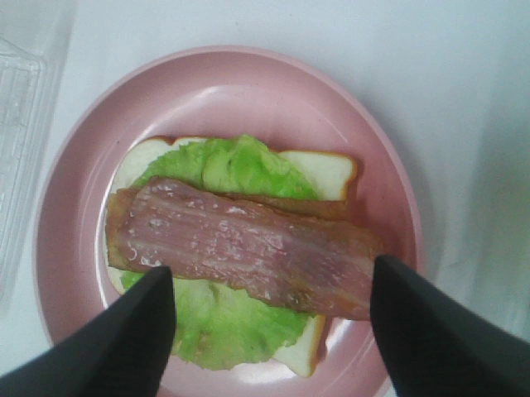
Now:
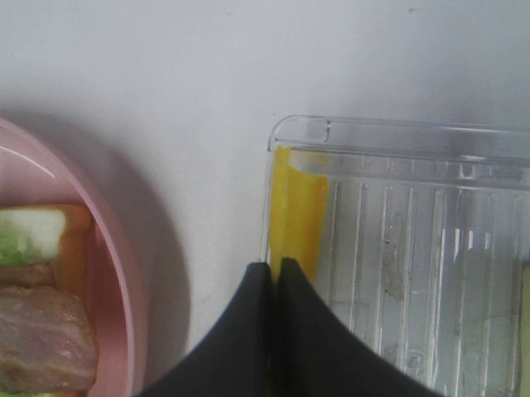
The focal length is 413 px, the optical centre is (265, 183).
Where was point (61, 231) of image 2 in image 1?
[347, 178]
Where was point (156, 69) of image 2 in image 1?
[435, 43]
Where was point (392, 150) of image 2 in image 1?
out of view
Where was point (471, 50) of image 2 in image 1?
out of view
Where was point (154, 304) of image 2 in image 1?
hidden
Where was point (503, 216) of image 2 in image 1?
out of view
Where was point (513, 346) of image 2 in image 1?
out of view
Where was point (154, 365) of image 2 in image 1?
hidden
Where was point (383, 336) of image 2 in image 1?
out of view
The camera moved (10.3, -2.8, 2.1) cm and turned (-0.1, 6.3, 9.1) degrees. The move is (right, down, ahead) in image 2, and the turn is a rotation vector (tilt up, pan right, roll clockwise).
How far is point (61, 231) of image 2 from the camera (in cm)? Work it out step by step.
Match in image 1: (347, 178)
Lens distortion: small
With the camera's turn undone = (347, 178) rotated by (0.1, -6.3, -9.1) degrees = (299, 168)
Shift in x = 299 - 61 = 238 px
Pixels from centre = 299 - 265 = 34 px
Depth = (focal length × move right - pixels from centre × move ahead) / shift = (413 × 10.3 - 34 × 2.1) / 238 = (4253.9 - 71.4) / 238 = 4182.5 / 238 = 17.6 cm
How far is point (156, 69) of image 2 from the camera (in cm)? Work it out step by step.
Match in image 1: (435, 43)
Lens distortion: small
With the camera's turn undone = (435, 43) rotated by (0.1, -6.3, -9.1) degrees = (361, 26)
Shift in x = 361 - 156 = 205 px
Pixels from centre = 361 - 265 = 96 px
Depth = (focal length × move right - pixels from centre × move ahead) / shift = (413 × 10.3 - 96 × 2.1) / 205 = (4253.9 - 201.6) / 205 = 4052.3 / 205 = 19.8 cm
